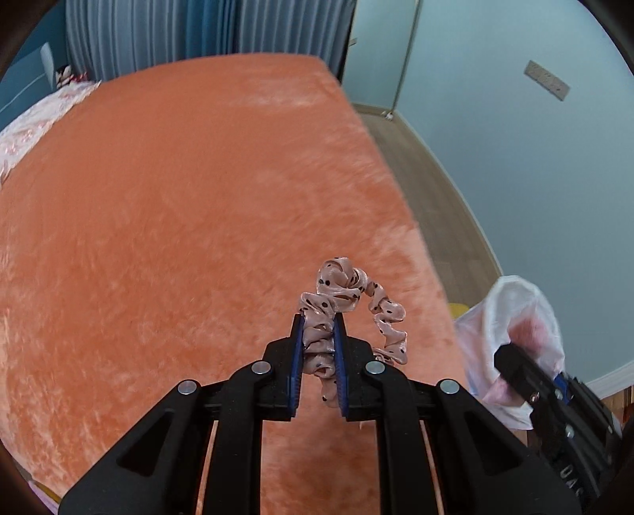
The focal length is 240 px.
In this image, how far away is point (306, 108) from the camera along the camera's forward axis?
1.776 feet

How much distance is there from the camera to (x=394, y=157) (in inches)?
53.34

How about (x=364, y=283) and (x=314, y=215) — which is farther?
(x=314, y=215)

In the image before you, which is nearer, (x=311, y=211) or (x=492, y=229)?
(x=311, y=211)

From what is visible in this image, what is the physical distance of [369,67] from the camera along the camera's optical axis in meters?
1.428

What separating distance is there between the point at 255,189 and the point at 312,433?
1.092 ft

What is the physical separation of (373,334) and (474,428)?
216 millimetres

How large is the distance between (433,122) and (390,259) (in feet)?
4.763

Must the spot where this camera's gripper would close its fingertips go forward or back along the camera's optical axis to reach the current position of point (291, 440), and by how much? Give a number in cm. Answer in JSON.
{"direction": "forward", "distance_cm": 5.3}

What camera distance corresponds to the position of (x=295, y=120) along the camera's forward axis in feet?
1.620

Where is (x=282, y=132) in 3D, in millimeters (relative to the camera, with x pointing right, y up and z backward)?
(-72, 260, -457)

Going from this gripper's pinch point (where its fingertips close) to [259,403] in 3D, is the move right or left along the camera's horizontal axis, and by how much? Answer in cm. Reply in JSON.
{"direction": "left", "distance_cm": 1.8}

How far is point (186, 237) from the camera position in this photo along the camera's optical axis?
29.3cm

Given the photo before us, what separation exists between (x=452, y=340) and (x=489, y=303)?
71mm

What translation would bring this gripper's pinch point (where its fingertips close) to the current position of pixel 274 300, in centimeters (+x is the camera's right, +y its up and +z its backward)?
(-4.7, -1.3, -13.6)

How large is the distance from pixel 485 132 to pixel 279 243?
1234mm

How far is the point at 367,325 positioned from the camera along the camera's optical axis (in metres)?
0.263

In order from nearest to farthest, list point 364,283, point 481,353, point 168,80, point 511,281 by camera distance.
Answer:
point 364,283
point 481,353
point 511,281
point 168,80

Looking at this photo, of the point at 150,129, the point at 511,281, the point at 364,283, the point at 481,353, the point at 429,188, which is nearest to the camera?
the point at 364,283

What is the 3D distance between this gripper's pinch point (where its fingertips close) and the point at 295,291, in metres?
0.147

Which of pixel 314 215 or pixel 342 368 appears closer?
pixel 342 368

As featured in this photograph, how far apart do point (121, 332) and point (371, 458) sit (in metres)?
0.308

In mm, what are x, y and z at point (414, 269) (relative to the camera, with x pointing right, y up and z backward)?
(134, -16, -320)

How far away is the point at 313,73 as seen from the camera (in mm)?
754

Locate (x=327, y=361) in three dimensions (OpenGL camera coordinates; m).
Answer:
(0.005, -0.049, -0.108)

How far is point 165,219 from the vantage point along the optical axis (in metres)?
0.304

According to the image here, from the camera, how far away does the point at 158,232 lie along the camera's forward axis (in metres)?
0.291
